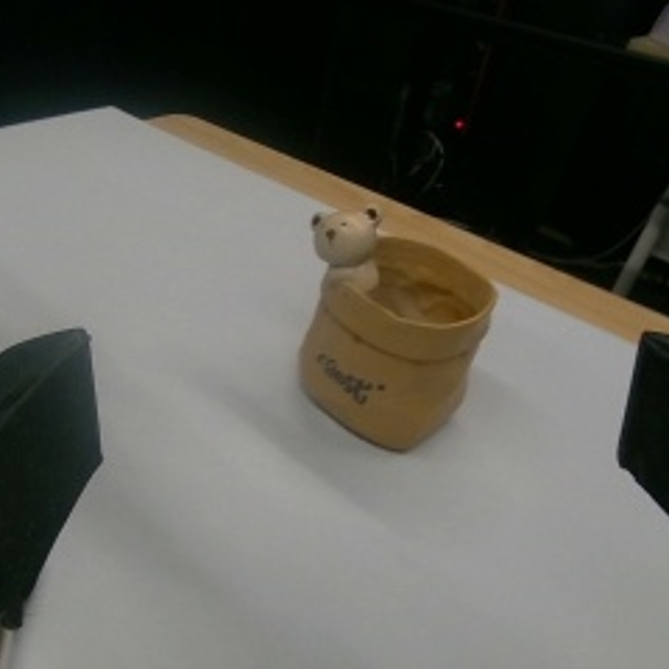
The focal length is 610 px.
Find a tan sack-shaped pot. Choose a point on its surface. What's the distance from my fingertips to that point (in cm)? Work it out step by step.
Where the fingertips would meet: at (352, 381), depth ≈ 11.2 cm
Tan sack-shaped pot: at (394, 335), depth ≈ 25.1 cm
Ahead = object depth − fingertip depth = 25.1 − 11.2 = 13.9 cm
Right of the fingertips ≈ 2.8 cm
Down from the fingertips ≈ -0.8 cm
Total distance = √(ahead² + right² + down²) = √(13.9² + 2.8² + (-0.8)²) = 14.2 cm
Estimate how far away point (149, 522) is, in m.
0.25
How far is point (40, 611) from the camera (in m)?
0.21
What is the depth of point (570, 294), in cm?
47.6
